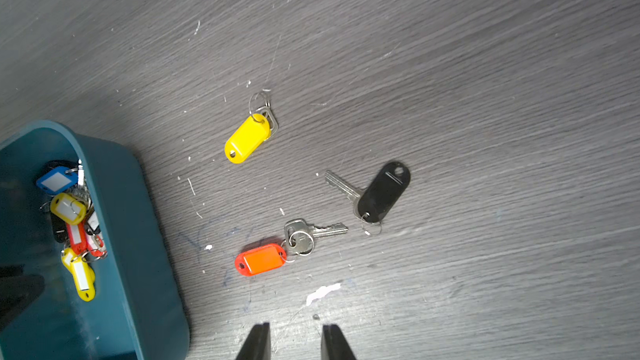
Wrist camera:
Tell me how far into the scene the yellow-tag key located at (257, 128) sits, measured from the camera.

approx. 22.3 centimetres

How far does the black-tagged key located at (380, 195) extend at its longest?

approx. 4.9 centimetres

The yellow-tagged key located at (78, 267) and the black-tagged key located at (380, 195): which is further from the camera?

the yellow-tagged key

